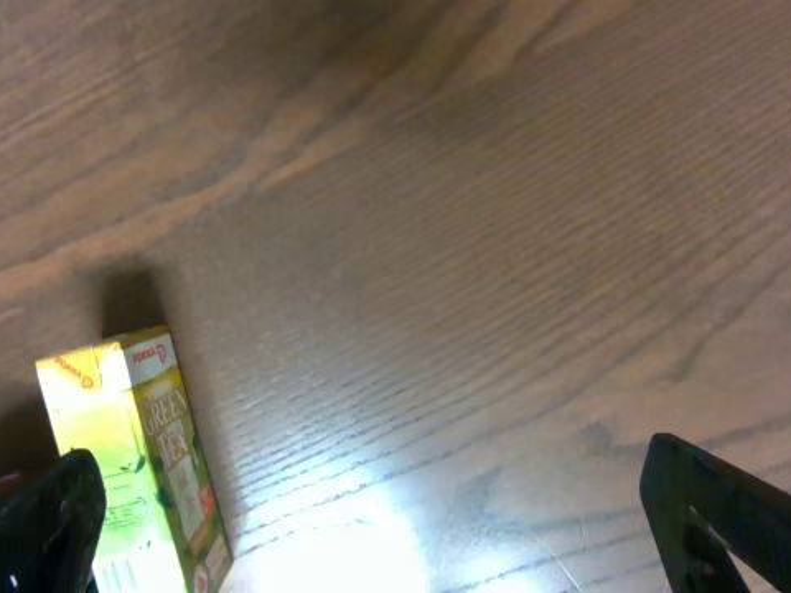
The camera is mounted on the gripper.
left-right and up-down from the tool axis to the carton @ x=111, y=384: Left 104 millimeters, down 55 millimeters
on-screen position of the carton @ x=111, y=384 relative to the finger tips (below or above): Above
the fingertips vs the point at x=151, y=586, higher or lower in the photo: Higher
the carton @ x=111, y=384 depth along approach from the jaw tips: 113 millimeters
